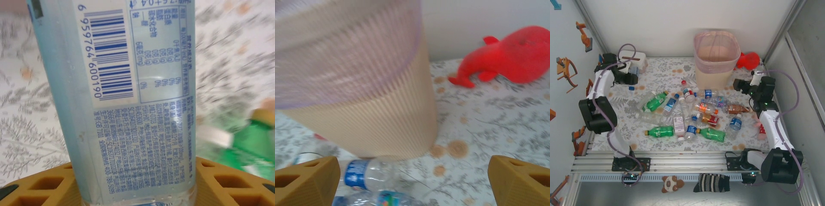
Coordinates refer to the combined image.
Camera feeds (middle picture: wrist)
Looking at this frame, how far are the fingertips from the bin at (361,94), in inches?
It measures 3.8 inches.

